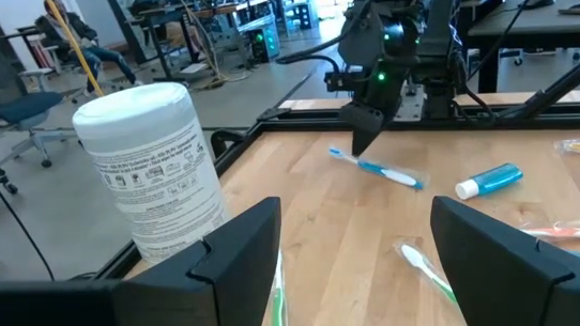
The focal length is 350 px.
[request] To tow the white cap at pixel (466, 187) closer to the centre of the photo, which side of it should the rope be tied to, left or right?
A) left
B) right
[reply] A
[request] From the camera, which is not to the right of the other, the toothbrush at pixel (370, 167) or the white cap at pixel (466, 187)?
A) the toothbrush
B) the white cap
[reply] A
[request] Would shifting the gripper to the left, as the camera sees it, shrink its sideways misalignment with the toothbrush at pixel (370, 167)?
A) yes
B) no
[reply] B
